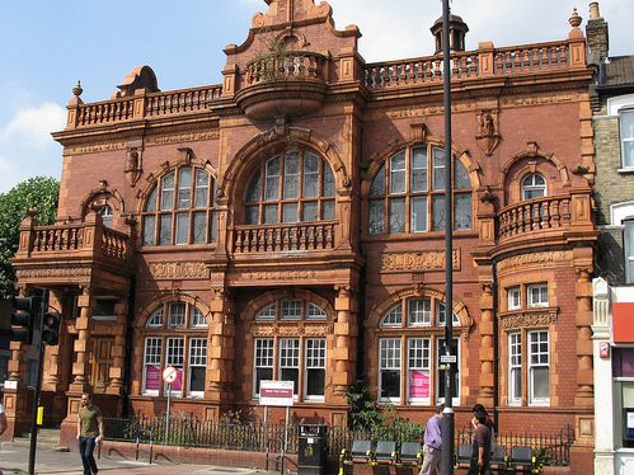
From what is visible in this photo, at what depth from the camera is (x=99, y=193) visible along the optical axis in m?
29.7

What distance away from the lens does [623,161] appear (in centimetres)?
2256

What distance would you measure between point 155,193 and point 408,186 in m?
9.24

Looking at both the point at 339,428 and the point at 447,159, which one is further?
the point at 339,428

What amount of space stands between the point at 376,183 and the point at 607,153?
691cm

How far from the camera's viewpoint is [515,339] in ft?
72.5

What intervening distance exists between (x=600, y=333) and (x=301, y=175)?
36.1 ft

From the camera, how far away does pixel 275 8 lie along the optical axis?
90.5ft

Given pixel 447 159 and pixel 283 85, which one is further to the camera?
pixel 283 85

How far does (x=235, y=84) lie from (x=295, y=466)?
1295 centimetres

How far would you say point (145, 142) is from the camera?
29198 millimetres

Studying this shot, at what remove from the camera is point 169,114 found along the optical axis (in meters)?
28.7

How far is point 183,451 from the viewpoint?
21.9 metres

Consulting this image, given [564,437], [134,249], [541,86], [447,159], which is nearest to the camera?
[447,159]

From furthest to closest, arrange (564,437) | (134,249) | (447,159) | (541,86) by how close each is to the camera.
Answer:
(134,249)
(541,86)
(564,437)
(447,159)

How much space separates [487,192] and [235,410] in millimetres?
10231

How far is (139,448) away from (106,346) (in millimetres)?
7134

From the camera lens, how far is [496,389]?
2228 cm

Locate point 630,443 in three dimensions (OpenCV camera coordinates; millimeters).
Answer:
(7153, 4706, 18805)

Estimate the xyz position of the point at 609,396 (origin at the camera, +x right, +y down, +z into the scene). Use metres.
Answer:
(6.61, 3.61, 18.65)

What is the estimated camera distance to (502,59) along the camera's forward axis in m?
24.9

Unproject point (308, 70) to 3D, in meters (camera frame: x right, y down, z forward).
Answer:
(-0.28, -5.23, 25.57)
